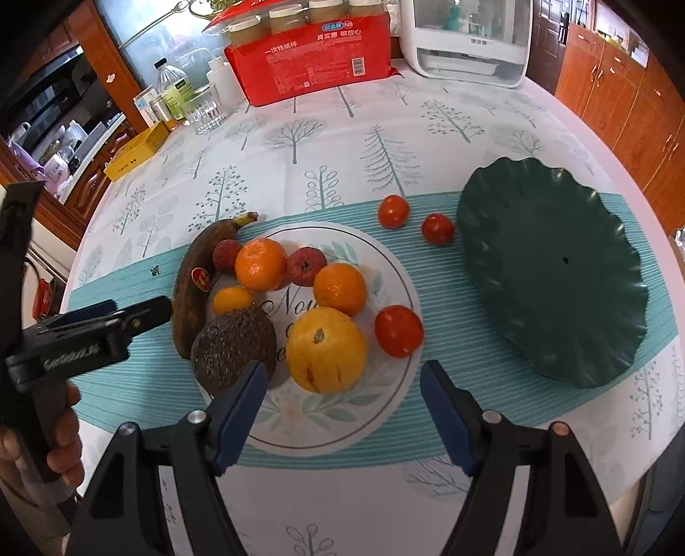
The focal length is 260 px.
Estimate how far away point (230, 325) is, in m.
0.162
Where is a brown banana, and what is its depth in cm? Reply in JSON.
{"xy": [192, 282], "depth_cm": 20.7}
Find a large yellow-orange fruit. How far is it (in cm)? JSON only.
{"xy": [326, 350], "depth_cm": 14.5}
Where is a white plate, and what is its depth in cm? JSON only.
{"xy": [385, 273], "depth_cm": 21.2}
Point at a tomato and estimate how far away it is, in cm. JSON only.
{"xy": [399, 330], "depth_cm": 16.8}
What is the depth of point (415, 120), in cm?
29.6
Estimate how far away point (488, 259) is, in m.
0.183
